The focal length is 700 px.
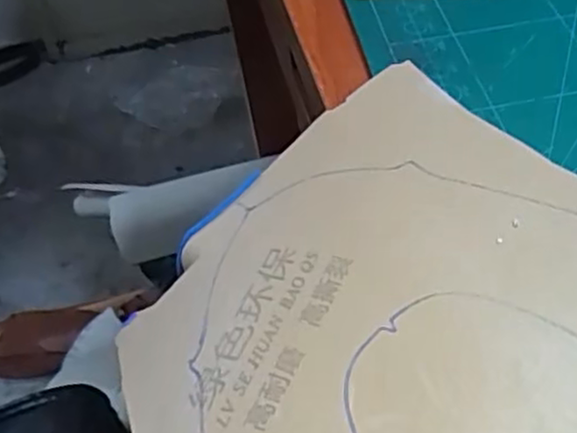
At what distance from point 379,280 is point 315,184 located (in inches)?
2.07

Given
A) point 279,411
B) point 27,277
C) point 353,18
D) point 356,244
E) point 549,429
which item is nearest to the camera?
point 549,429

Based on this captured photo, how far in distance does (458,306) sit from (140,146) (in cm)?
120.5

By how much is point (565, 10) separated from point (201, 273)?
201 mm

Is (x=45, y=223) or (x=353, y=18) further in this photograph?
(x=45, y=223)

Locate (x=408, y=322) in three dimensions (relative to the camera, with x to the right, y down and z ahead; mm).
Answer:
(37, 33, 217)

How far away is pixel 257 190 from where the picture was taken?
0.909 feet

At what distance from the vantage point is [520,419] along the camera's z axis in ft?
0.633

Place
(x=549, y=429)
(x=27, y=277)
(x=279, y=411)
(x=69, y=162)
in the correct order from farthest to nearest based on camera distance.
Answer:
(x=69, y=162) > (x=27, y=277) > (x=279, y=411) > (x=549, y=429)

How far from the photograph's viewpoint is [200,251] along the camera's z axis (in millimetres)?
274

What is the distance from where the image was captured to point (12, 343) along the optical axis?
1.049m

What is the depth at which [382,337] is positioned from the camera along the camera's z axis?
21.6 centimetres

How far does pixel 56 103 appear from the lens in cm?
144.9

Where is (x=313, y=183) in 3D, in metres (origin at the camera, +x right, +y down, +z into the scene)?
(0.010, -0.013, 0.265)

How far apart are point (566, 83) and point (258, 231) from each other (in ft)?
0.455

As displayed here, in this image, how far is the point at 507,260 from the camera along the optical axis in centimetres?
22.6

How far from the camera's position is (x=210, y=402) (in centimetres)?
22.3

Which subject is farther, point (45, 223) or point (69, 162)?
point (69, 162)

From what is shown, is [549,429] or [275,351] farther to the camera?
[275,351]

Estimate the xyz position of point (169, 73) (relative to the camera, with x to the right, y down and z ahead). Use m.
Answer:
(-0.233, -0.282, 1.382)

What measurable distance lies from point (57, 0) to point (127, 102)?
263 millimetres

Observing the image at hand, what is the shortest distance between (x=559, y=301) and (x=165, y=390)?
0.130 m

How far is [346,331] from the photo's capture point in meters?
0.221
